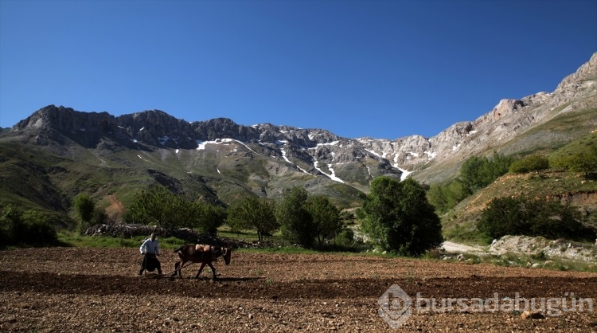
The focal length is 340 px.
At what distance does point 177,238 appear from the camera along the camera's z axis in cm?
3888

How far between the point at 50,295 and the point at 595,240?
50261 millimetres

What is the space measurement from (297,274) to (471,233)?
45139mm

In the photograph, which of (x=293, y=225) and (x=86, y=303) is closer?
(x=86, y=303)

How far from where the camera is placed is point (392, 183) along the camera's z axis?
39.7m

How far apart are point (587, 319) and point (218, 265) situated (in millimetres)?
18710

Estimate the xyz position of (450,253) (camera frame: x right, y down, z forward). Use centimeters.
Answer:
(1650, 949, 3719)

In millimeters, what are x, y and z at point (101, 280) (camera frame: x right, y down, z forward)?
(-8999, 5181, 15609)

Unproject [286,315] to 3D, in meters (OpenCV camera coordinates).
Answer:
(-0.38, 4.61, 10.55)

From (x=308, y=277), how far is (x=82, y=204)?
7722cm

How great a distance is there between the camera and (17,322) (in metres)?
9.27

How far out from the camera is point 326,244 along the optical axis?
46.8 metres

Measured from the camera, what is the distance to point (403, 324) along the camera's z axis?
988 cm

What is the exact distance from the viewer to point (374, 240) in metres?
39.3

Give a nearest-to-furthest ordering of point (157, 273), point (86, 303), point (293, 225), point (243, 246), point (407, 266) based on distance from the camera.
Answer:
point (86, 303), point (157, 273), point (407, 266), point (243, 246), point (293, 225)

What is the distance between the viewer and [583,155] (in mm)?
55281

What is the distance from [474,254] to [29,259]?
128 ft

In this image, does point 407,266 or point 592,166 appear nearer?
point 407,266

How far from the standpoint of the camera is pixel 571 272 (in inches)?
875

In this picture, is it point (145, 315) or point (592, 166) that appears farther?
point (592, 166)

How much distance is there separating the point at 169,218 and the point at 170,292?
133ft

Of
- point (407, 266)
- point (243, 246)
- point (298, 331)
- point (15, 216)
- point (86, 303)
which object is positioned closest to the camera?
point (298, 331)

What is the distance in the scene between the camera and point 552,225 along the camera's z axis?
1650 inches
